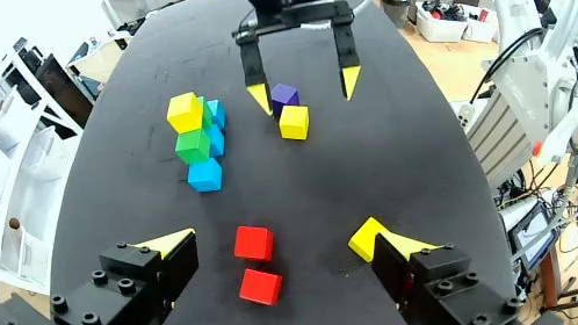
Input: Am I right that the yellow cube located at x=294, y=116 is wider than 6.3 centimeters?
Output: no
Input: Check which of the red cube located at x=261, y=287 and the blue cube located at x=204, y=174 is farther from the camera. Answer in a sentence.
Output: Depth comparison of the red cube located at x=261, y=287 and the blue cube located at x=204, y=174: the farther is the blue cube.
Input: distance from the red cube located at x=261, y=287 to the blue cube located at x=204, y=174? A rough figure will do. Answer in a sentence.
Output: Taking depth into account, the red cube located at x=261, y=287 and the blue cube located at x=204, y=174 are 14 centimeters apart.
Input: Measure the yellow cube located at x=294, y=116 to the green cube located at x=194, y=144, straight line. A rough figure will do. Answer in a sentence.
Output: distance from the yellow cube located at x=294, y=116 to the green cube located at x=194, y=144 is roughly 12 centimeters
